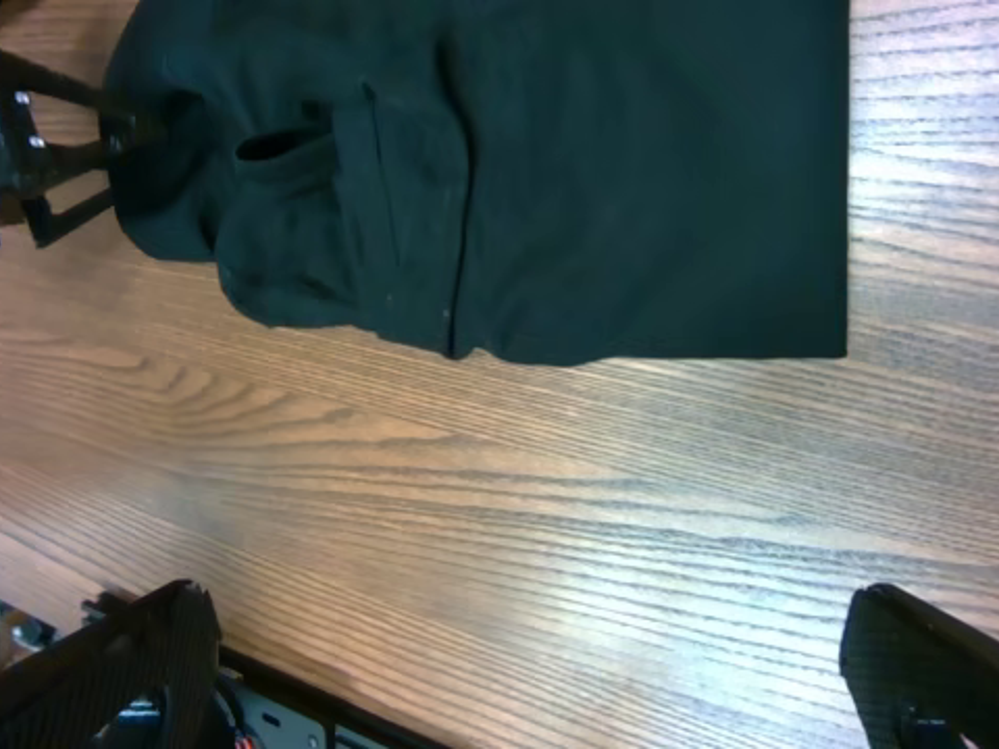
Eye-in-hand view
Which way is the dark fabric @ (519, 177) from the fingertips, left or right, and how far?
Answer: 0.6 centimeters to the left
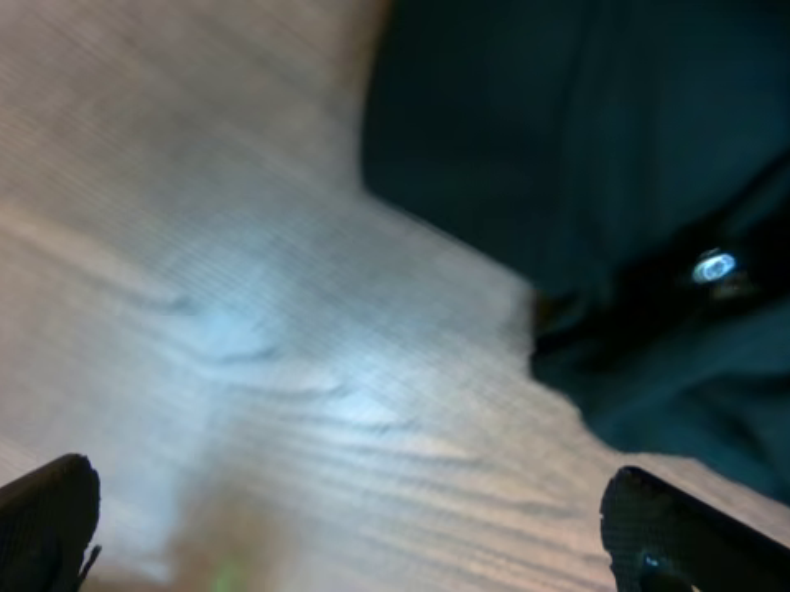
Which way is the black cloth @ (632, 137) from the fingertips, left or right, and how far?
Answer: 8.2 centimeters to the right
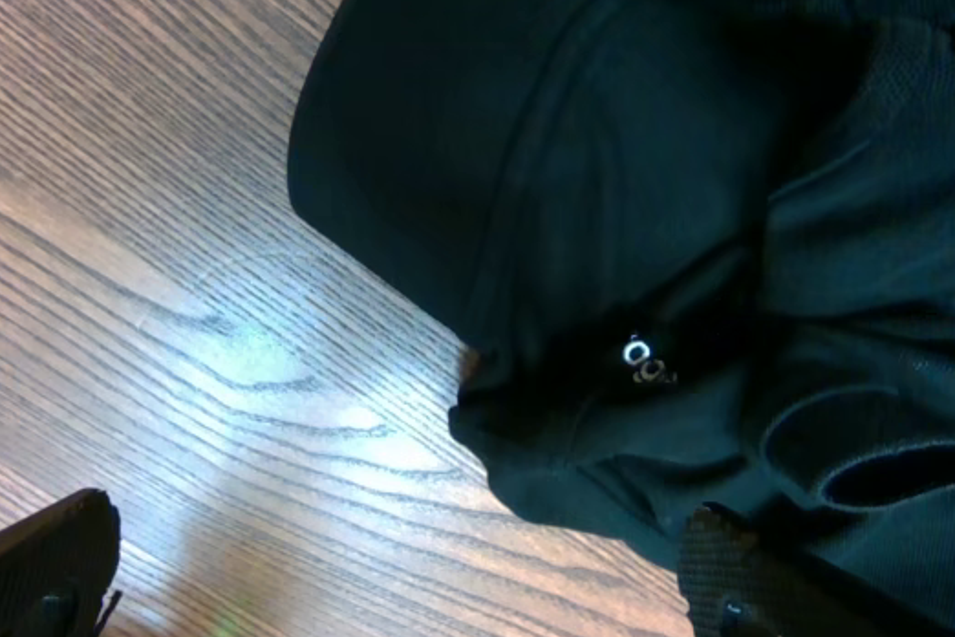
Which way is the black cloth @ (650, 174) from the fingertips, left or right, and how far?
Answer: 6.7 centimeters to the right
